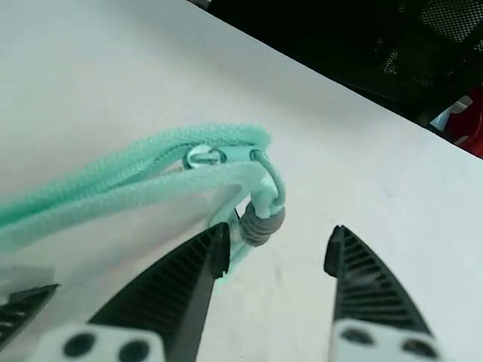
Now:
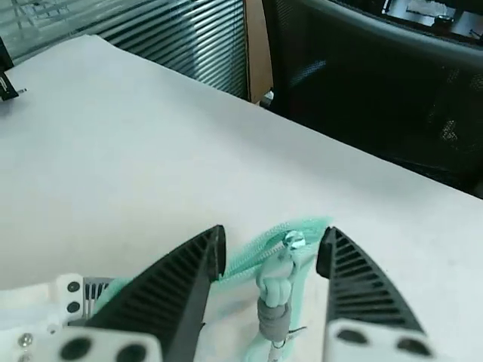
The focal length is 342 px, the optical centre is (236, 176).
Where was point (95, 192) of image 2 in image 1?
out of view
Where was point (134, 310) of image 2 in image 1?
on the gripper
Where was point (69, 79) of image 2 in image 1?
out of view
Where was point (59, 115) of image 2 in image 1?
out of view
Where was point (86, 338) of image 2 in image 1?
on the gripper
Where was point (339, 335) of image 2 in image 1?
on the gripper
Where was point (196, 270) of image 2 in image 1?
on the gripper
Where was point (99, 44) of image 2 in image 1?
out of view
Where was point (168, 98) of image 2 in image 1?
out of view
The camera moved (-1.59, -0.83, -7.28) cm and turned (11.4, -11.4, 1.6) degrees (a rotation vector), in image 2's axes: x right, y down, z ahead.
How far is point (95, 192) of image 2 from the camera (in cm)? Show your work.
Same point in image 1: out of view, so can't triangulate
Depth ≈ 44.6 cm
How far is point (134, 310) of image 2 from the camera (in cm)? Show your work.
Same point in image 1: it moves with the camera, so can't triangulate
Depth ≈ 8.8 cm
